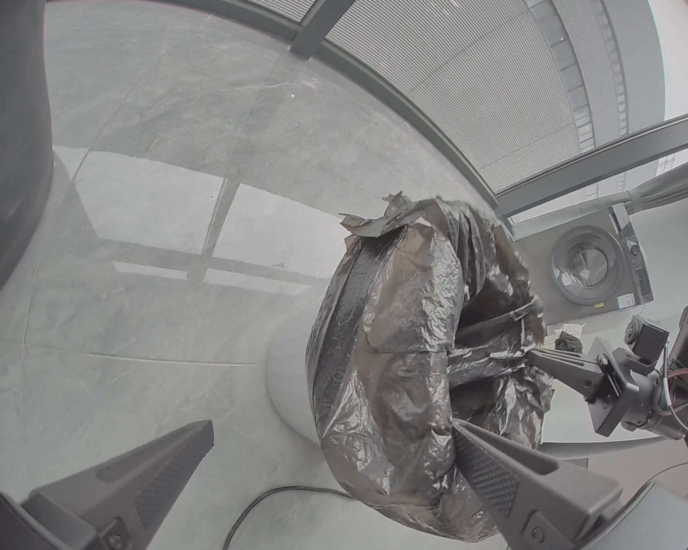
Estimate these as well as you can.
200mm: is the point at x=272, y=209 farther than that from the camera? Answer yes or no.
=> yes
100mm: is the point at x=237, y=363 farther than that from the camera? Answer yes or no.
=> yes
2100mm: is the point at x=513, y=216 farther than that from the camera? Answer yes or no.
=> no
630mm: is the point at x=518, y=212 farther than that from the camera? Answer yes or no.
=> yes
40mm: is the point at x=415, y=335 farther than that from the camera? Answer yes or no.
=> yes
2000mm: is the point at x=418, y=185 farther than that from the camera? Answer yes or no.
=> no
